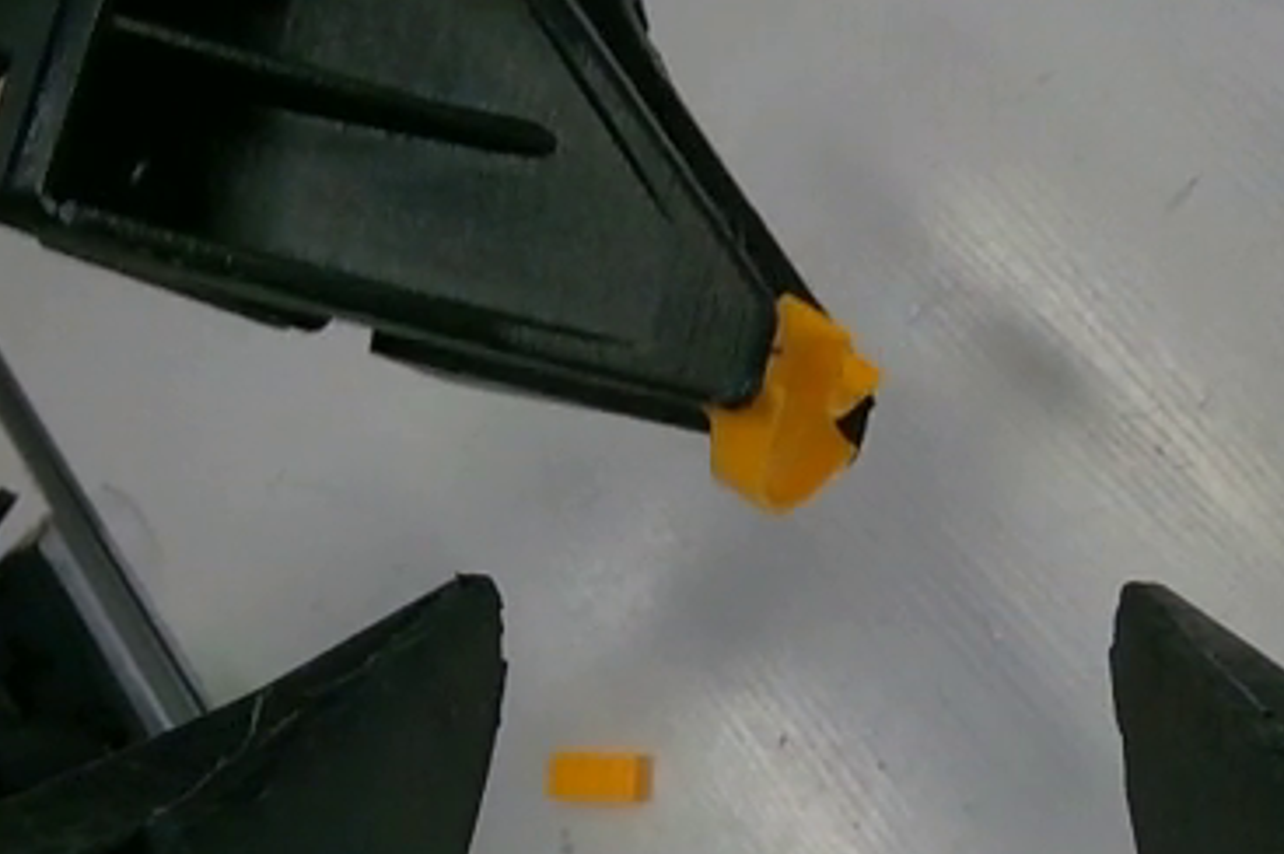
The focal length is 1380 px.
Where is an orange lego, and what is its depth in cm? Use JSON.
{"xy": [600, 778], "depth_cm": 45.6}
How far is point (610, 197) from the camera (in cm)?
15.2
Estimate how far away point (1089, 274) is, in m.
0.451
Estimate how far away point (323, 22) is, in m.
0.160
